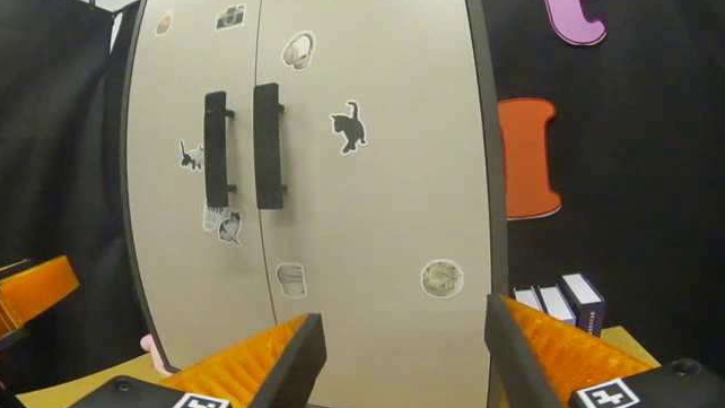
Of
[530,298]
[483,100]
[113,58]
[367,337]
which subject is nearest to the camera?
[483,100]

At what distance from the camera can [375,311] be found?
1.225 ft

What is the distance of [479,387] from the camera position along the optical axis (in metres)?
0.36

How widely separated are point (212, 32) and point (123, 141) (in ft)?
0.77

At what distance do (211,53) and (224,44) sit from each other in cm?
2.2

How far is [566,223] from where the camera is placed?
765mm

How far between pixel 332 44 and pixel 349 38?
0.02m

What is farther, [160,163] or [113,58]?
[113,58]

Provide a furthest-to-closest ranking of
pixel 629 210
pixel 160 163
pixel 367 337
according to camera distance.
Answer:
pixel 629 210, pixel 160 163, pixel 367 337

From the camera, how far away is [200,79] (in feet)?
1.33

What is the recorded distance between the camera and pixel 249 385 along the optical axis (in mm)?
98

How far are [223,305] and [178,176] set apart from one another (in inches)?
7.72

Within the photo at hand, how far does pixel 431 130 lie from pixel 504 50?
599 mm

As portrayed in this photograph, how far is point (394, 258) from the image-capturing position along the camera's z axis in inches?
14.21

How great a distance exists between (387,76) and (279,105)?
0.407 feet

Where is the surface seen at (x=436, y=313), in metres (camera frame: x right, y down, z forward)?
(0.075, 0.133, 0.359)

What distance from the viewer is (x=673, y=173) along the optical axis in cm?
65.5

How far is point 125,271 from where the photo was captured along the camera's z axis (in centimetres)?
82.3

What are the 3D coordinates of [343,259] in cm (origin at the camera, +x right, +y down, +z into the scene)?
(-2.0, 6.6, 37.4)

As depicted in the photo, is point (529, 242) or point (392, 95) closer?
point (392, 95)

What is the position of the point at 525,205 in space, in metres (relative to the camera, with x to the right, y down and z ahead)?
(0.379, 0.011, 0.778)

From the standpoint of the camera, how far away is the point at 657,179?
67.5cm
